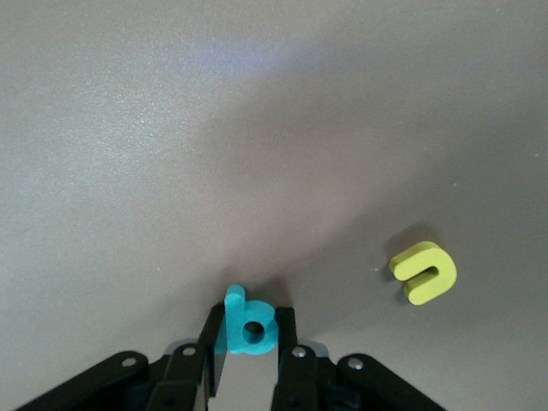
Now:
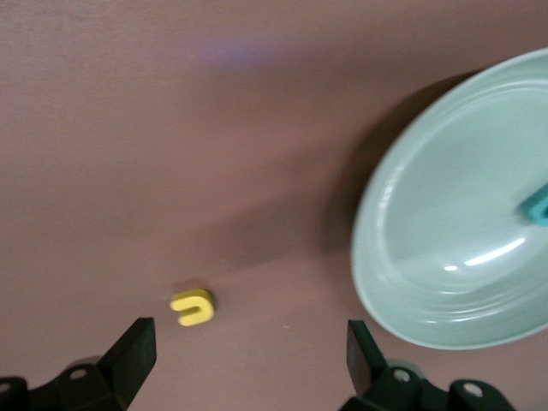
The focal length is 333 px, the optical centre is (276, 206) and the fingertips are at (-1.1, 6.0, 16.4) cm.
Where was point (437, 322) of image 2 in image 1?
out of view
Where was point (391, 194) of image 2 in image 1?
out of view
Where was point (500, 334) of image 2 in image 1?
out of view
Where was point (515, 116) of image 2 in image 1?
out of view
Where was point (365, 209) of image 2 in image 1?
out of view
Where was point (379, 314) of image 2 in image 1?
out of view
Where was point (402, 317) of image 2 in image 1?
out of view
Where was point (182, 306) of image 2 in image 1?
[410, 272]
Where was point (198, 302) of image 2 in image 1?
[431, 258]
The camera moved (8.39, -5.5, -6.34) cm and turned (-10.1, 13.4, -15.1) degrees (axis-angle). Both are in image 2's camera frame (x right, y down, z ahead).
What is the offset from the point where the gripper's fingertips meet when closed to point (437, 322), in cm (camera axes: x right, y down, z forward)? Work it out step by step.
Match in image 1: out of view, so can't triangulate
Depth by eye ≈ 23.7 cm
Right of the camera = (x − centre x) × depth ÷ focal length = (437 − 276) × 23.7 ÷ 333 = 11.5 cm
Down from the camera = (y − centre y) × depth ÷ focal length = (322 − 206) × 23.7 ÷ 333 = 8.3 cm
Offset = (right, down, depth) − fingertips = (11.5, 8.3, 23.7) − (-1.1, 6.0, 16.4) = (12.6, 2.3, 7.3) cm
Would closing now pinch that exact spot? no
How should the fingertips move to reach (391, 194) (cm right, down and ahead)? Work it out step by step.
Match in image 1: out of view, so can't triangulate
Depth by eye ≈ 19.7 cm
Right of the camera = (x − centre x) × depth ÷ focal length = (391 − 276) × 19.7 ÷ 333 = 6.8 cm
Down from the camera = (y − centre y) × depth ÷ focal length = (194 − 206) × 19.7 ÷ 333 = -0.7 cm
Offset = (right, down, depth) − fingertips = (6.8, -0.7, 19.7) − (-1.1, 6.0, 16.4) = (7.9, -6.7, 3.3) cm
Would closing now pinch that exact spot? no
